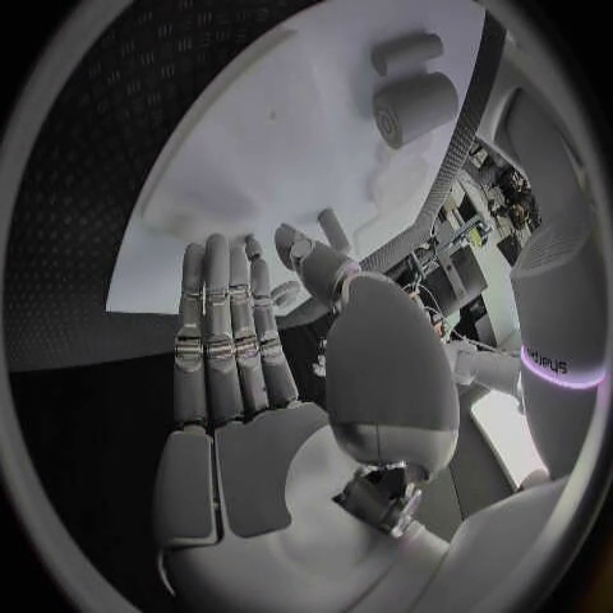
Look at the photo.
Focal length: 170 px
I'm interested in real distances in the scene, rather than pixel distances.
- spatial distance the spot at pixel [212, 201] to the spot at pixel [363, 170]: 12.8 cm
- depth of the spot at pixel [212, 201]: 9.3 cm
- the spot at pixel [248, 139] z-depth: 7.4 cm
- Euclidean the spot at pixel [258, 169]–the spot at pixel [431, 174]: 25.4 cm
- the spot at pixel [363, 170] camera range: 13.4 cm
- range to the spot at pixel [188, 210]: 8.7 cm
